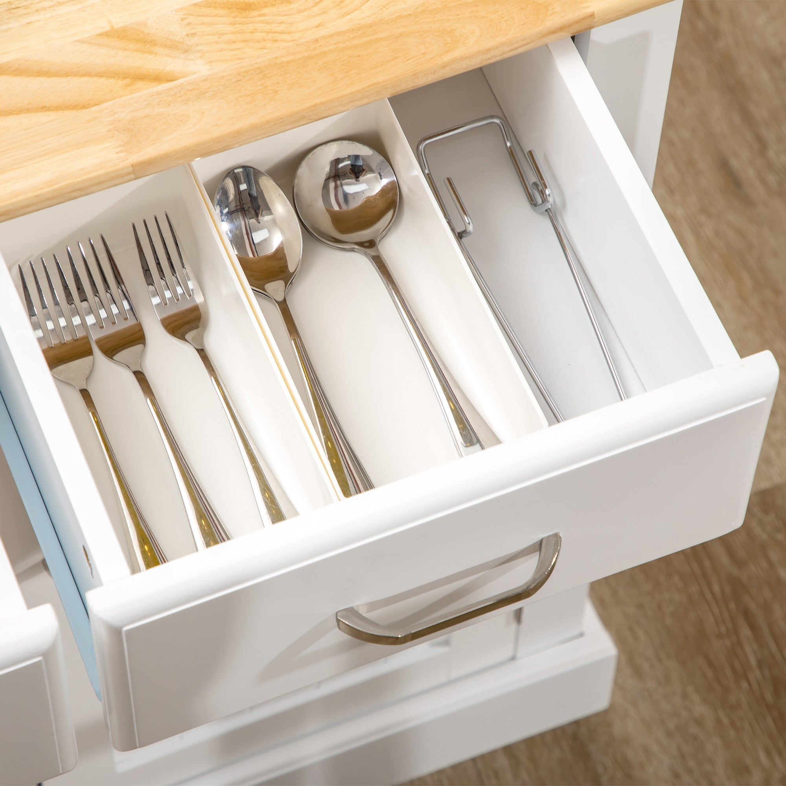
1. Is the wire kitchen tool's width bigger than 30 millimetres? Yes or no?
yes
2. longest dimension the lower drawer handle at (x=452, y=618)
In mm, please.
101
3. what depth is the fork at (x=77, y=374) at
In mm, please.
790
